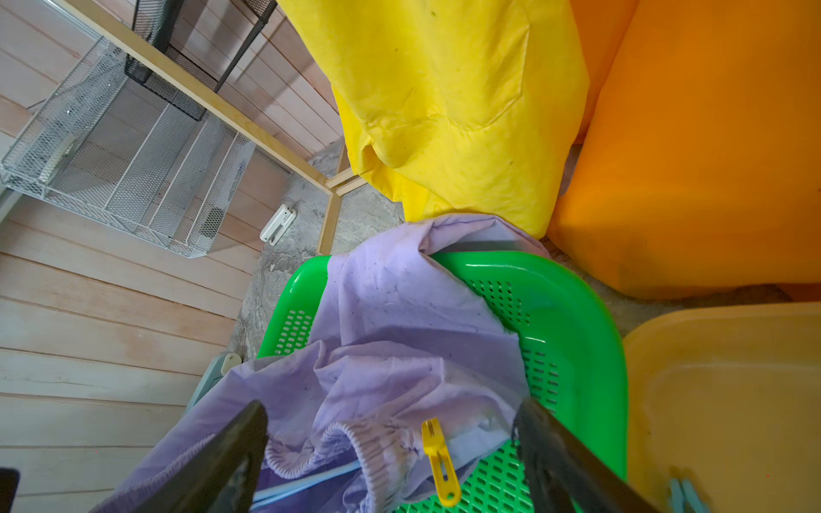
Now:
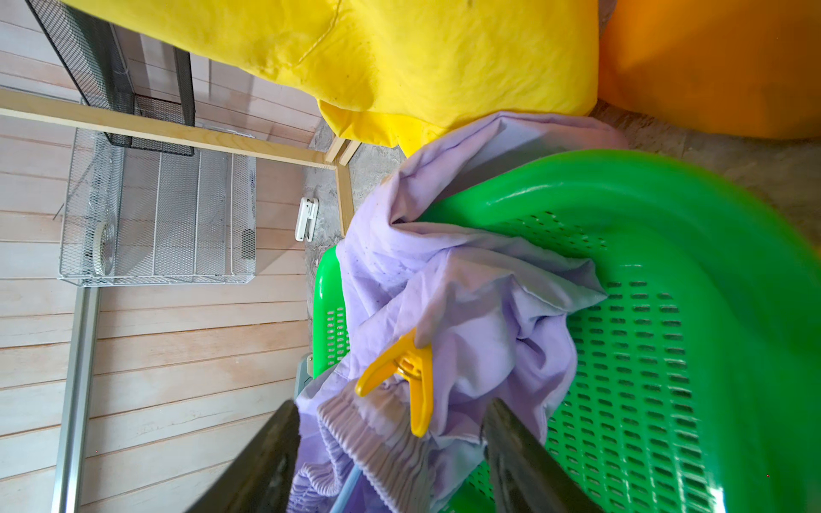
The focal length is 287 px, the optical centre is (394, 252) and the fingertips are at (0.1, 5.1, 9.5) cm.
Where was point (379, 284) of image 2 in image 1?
[359, 298]
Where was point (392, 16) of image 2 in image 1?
[473, 148]
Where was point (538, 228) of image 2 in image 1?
[496, 293]
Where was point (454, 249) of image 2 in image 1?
[447, 287]
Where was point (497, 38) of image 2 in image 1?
[514, 182]
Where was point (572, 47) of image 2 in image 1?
[544, 202]
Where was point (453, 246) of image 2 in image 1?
[446, 284]
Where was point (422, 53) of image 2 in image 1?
[477, 169]
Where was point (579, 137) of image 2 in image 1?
[532, 250]
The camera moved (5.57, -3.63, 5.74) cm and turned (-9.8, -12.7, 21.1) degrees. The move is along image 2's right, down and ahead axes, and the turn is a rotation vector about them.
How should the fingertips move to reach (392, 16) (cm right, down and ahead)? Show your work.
In image 1: (473, 148)
Lens distortion: small
With the camera's turn undone = (473, 148) rotated by (9.8, 12.7, -21.1) degrees = (495, 39)
Disparity in x = 495 - 392 = 103 px
Pixels from centre = 495 - 394 = 101 px
Depth = (focal length × move right - pixels from centre × move ahead) / disparity = (287 × 5.57 - 101 × 5.74) / 103 = (1598.59 - 579.74) / 103 = 1018.85 / 103 = 9.9 cm
Right of the camera ≈ 0.0 cm
Down from the camera ≈ -7.6 cm
From the fingertips = (right, down, depth) - fingertips = (0.0, -7.6, 9.9) - (0.1, 5.1, 9.5) = (-0.1, -12.7, 0.4) cm
Is that point where the fingertips would close? no
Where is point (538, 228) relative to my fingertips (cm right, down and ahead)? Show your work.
In image 1: (496, 293)
Lens distortion: small, but non-square pixels can throw off triangulation
Depth ≈ 14.7 cm
Right of the camera = (x - centre x) × depth / focal length = (538 - 394) × 14.7 / 287 = 7.4 cm
Down from the camera = (y - centre y) × depth / focal length = (228 - 252) × 14.7 / 287 = -1.2 cm
From the fingertips = (right, down, depth) - fingertips = (7.4, -1.2, 14.7) - (0.1, 5.1, 9.5) = (7.3, -6.3, 5.2) cm
Is that point where the fingertips would close? no
